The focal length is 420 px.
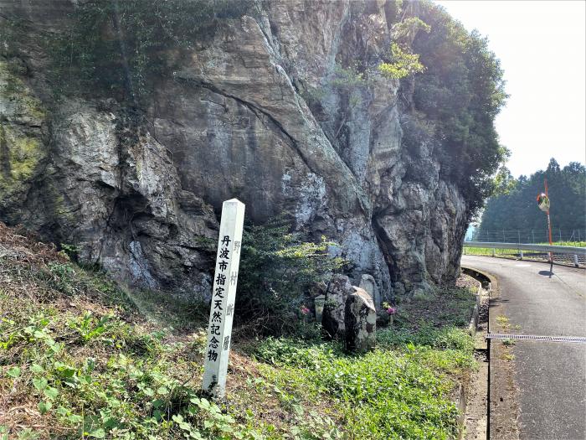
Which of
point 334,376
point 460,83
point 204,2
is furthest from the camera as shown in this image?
point 460,83

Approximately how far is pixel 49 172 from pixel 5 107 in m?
1.37

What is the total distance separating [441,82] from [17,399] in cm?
1842

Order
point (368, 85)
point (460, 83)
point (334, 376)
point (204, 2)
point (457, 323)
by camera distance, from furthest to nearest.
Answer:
point (460, 83), point (368, 85), point (457, 323), point (204, 2), point (334, 376)

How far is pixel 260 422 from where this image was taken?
439 cm

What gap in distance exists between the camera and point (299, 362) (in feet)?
21.4

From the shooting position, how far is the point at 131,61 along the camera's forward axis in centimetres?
893

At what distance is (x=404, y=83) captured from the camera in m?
16.7

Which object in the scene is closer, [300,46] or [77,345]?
[77,345]

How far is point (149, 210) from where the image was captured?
8.66 metres

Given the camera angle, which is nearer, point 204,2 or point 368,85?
point 204,2

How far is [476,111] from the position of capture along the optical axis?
62.1 feet

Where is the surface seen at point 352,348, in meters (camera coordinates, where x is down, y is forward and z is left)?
(2.34, 7.63, -1.09)

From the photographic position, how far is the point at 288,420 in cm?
465

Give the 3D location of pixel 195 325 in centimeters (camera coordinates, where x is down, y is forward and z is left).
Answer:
(181, 716, 167)

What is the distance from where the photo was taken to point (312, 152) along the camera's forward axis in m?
10.6

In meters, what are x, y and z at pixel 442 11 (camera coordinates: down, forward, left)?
(-9.24, 18.55, -6.62)

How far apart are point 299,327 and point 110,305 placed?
3440 millimetres

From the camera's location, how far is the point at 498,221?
5725 centimetres

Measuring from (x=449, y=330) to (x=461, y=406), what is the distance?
3702 mm

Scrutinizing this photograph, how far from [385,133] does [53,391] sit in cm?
1329

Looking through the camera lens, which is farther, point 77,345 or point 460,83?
point 460,83

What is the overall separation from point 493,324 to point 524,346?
231 cm
